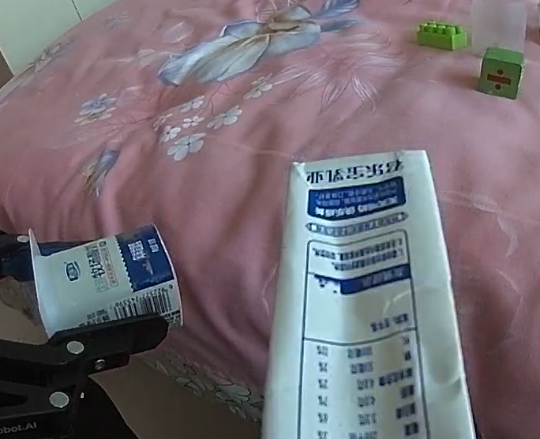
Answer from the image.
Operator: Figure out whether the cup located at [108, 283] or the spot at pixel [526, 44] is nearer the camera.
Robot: the cup located at [108, 283]
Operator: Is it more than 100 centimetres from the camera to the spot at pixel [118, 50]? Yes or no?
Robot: no
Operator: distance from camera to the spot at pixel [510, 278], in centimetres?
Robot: 21.8 centimetres
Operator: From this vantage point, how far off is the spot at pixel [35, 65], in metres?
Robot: 0.886 metres
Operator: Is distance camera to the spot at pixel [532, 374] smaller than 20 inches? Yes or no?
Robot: yes
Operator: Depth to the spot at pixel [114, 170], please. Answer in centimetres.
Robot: 40.4 centimetres
